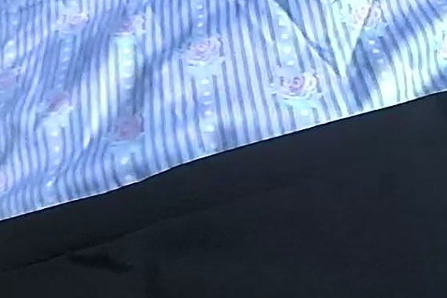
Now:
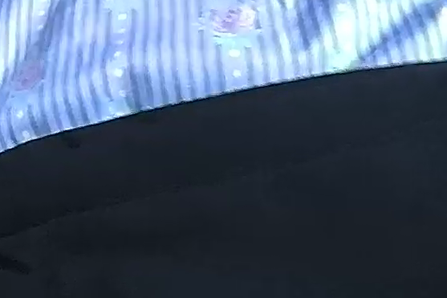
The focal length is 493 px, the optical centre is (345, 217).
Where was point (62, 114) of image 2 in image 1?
[161, 160]
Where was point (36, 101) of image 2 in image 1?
[138, 150]
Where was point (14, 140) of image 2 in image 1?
[117, 182]
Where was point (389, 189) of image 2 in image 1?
[432, 213]
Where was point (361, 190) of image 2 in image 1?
[411, 215]
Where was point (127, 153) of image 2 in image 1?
[223, 191]
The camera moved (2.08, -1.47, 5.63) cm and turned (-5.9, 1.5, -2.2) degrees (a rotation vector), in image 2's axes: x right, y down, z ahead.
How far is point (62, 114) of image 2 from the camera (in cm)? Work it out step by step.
Same point in image 1: (161, 160)
Lens distortion: too large to triangulate
Estimated depth ~ 18.8 cm
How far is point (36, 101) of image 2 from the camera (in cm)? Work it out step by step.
Same point in image 1: (138, 150)
Lens distortion: too large to triangulate
Estimated depth ~ 18.9 cm
